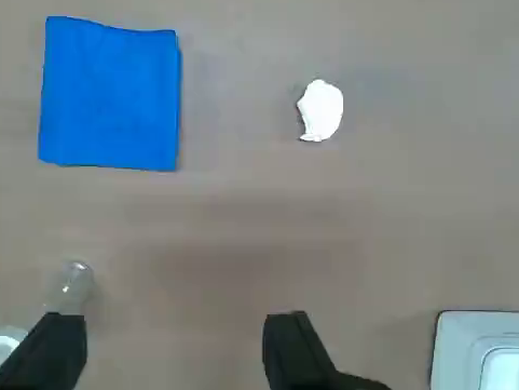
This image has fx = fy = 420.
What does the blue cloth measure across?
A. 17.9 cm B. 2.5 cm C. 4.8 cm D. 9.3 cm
A

